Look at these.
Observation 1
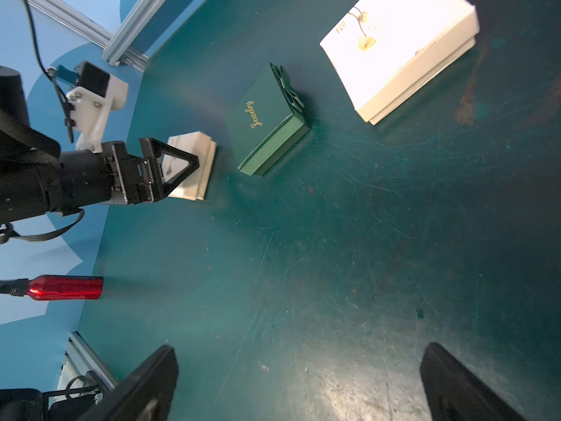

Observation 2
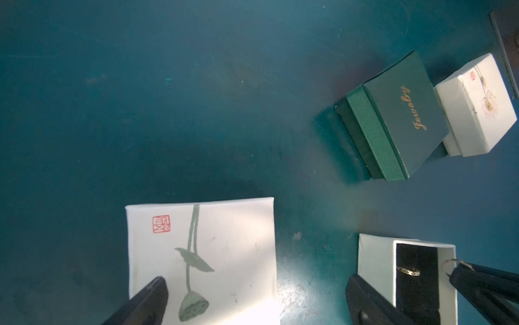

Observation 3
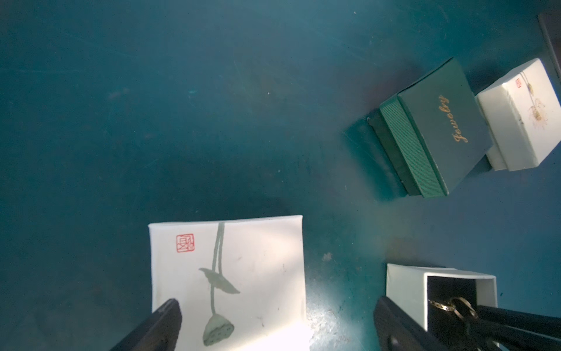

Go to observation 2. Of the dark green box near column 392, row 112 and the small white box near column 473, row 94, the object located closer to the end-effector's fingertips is the dark green box.
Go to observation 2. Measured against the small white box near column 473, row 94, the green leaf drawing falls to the left in the image.
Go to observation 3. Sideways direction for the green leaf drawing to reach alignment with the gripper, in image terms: right.
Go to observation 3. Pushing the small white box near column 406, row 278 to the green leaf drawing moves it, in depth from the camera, closer
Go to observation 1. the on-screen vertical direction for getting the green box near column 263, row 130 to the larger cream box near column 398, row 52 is up
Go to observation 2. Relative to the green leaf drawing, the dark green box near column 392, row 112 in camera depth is farther.
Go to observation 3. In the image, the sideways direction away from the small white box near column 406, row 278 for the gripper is left.
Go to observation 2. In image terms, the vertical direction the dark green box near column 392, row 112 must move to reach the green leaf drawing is down.
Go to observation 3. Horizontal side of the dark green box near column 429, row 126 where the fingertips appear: left
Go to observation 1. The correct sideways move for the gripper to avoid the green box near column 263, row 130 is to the right.
